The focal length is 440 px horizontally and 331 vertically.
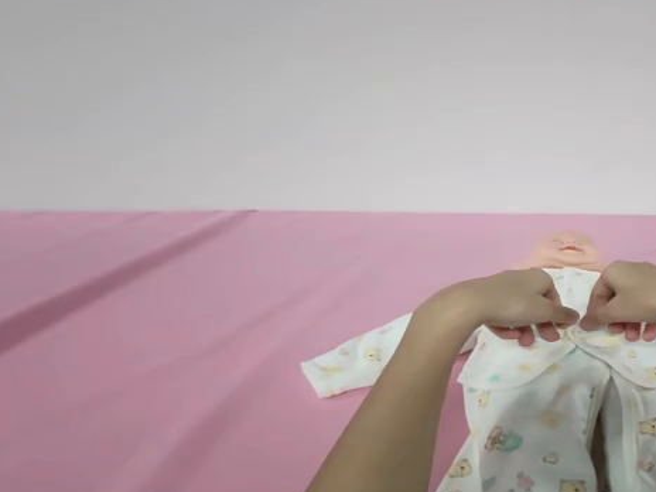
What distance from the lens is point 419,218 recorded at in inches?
33.44

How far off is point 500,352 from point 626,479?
15.1 cm

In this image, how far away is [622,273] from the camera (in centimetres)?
25.8

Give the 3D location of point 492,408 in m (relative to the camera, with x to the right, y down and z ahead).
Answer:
(0.100, 0.154, 0.304)

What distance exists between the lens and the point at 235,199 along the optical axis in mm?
1008

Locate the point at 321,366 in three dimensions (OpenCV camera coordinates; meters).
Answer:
(-0.008, 0.146, 0.464)

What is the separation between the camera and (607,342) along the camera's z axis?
0.300 m

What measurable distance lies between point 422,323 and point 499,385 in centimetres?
11.4

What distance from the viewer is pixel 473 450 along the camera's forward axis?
318mm

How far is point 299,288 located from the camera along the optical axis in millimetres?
697

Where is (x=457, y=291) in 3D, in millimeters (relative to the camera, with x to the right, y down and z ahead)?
(68, 36, 274)

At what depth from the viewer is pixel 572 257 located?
1.421 feet

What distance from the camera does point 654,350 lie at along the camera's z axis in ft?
0.940

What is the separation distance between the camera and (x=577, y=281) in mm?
363
